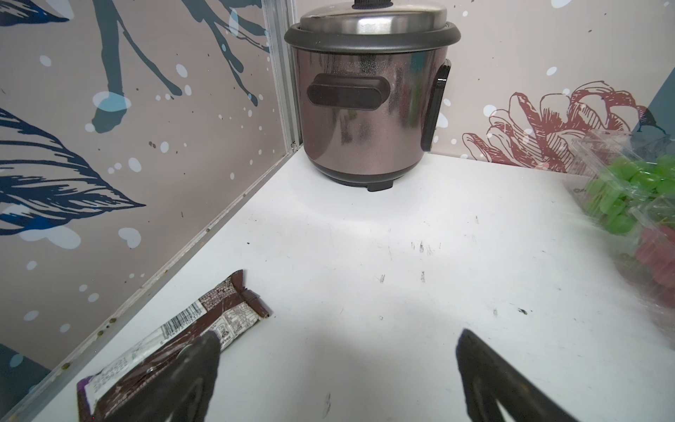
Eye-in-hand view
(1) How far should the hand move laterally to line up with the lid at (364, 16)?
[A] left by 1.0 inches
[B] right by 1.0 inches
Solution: [B]
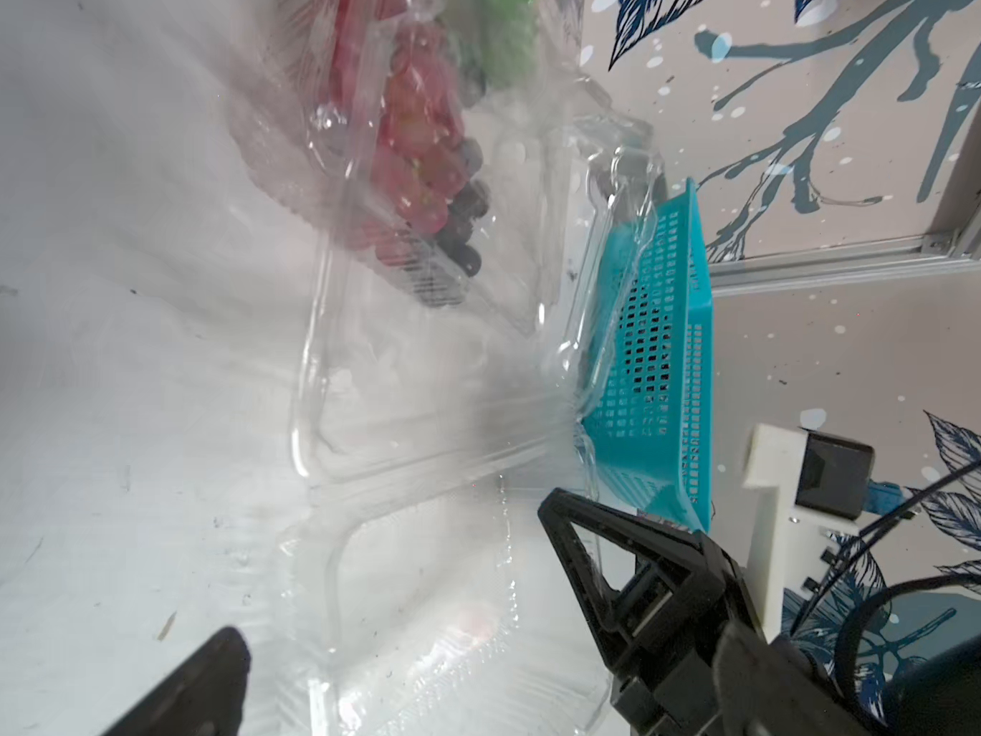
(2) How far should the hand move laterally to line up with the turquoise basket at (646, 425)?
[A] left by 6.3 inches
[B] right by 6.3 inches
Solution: [B]
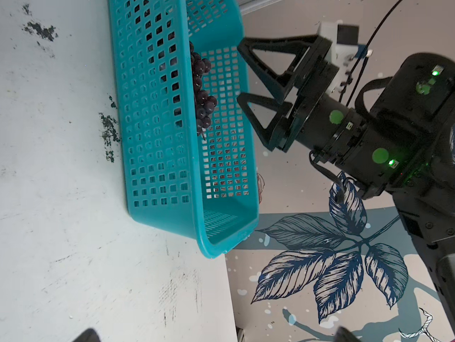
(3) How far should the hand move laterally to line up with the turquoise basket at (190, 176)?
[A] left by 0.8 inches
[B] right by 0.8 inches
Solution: [A]
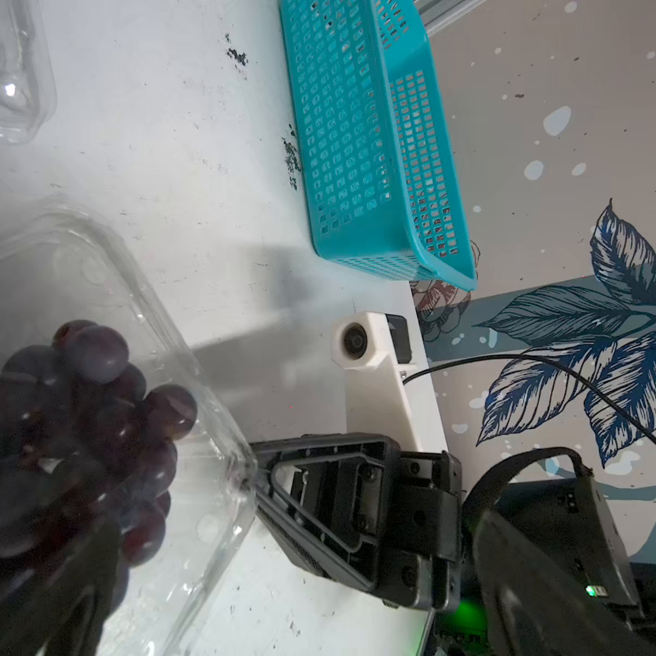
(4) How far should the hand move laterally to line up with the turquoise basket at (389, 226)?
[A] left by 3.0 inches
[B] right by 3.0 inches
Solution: [B]
